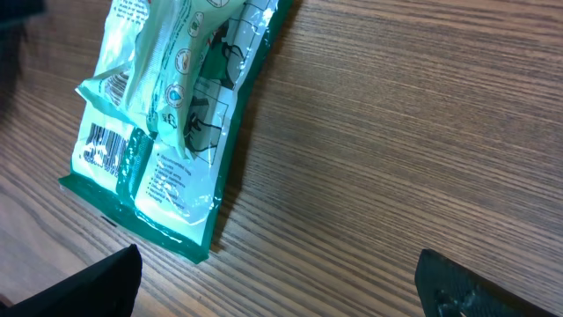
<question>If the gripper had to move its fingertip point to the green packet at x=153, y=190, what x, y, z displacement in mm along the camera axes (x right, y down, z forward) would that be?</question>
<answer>-89, -12, 107</answer>
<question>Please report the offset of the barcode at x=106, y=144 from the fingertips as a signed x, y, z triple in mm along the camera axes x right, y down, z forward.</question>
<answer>-129, -45, 118</answer>
